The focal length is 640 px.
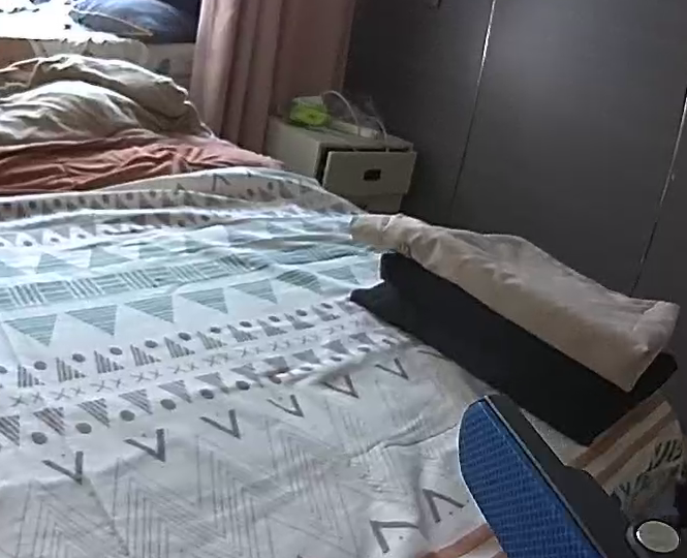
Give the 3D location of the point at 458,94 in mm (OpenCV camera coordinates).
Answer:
(406, -605, 2061)

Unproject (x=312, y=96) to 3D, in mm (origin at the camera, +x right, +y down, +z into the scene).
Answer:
(-93, -612, 2080)

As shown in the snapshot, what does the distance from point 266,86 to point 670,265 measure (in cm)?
139.5

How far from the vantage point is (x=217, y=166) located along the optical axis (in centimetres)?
130.6

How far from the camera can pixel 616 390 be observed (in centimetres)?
70.5

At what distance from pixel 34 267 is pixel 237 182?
20.61 inches

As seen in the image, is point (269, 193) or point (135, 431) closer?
point (135, 431)

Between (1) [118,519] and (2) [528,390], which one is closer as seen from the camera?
(1) [118,519]

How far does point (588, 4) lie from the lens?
166.0 centimetres

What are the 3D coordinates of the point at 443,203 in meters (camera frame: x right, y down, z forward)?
(0.351, -0.254, 2.169)

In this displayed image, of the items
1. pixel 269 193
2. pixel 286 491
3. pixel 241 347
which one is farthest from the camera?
pixel 269 193

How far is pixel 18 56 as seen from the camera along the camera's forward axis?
5.430ft

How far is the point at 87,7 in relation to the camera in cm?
195.2

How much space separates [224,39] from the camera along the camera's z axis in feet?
6.246

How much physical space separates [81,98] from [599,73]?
1416 mm

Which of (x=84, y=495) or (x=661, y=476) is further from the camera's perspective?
(x=661, y=476)

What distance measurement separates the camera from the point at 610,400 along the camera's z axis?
70.9 cm

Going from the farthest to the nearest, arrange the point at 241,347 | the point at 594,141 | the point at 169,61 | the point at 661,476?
the point at 169,61 > the point at 594,141 > the point at 661,476 > the point at 241,347

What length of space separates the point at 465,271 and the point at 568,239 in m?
1.167

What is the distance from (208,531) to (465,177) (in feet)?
5.802

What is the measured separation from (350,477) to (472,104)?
5.513ft

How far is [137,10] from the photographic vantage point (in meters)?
1.913

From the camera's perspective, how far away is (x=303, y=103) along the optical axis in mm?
2070
